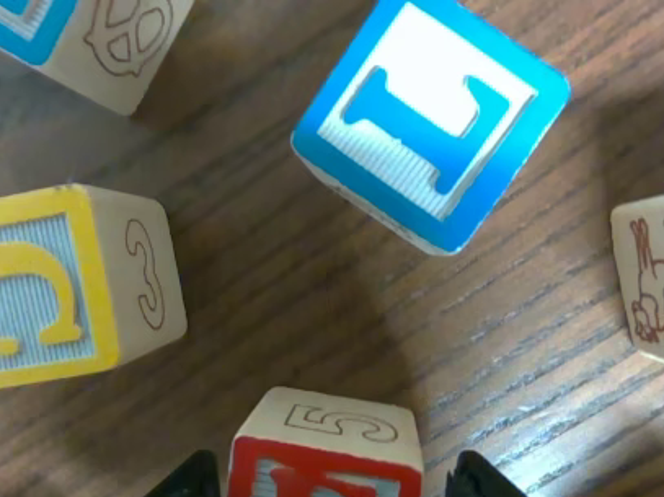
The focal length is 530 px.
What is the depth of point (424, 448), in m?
0.11
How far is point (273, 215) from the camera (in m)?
0.11
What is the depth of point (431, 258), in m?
0.11
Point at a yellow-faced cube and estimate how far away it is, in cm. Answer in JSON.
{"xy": [49, 259], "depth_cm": 8.2}
